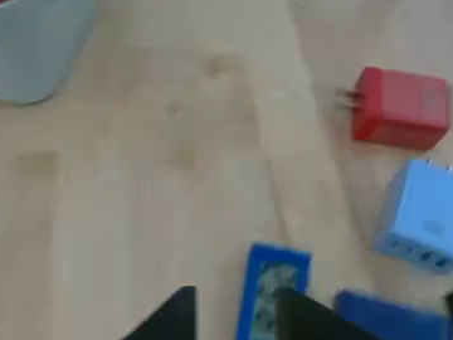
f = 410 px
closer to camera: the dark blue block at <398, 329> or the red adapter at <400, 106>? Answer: the dark blue block
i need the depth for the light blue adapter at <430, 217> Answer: 23.2 cm
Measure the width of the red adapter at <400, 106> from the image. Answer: 6.6 cm
